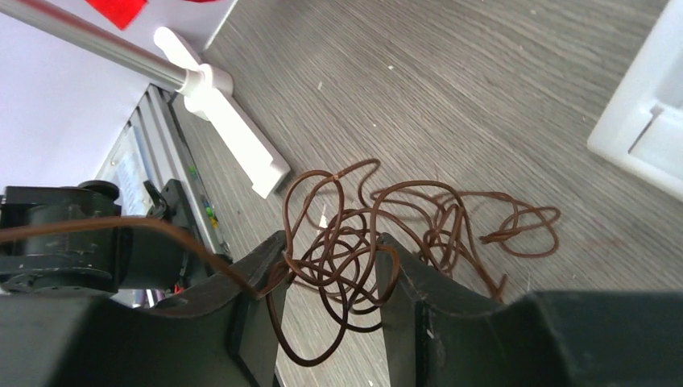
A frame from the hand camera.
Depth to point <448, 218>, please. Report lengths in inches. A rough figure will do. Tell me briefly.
The camera sees point <448, 218> at a depth of 8 in.
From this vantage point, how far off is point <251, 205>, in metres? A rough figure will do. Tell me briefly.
The range from the camera to point <251, 205> is 0.33 m.
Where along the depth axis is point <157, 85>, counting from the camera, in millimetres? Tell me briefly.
Point <157, 85> sits 537 mm from the camera.
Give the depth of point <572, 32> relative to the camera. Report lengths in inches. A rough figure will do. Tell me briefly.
Relative to the camera, point <572, 32> sits at a depth of 7 in.
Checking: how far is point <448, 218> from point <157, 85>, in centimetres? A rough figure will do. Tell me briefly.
The straight-line distance between point <448, 218> and point <157, 85> is 51 cm.
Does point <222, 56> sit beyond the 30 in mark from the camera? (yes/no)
No.
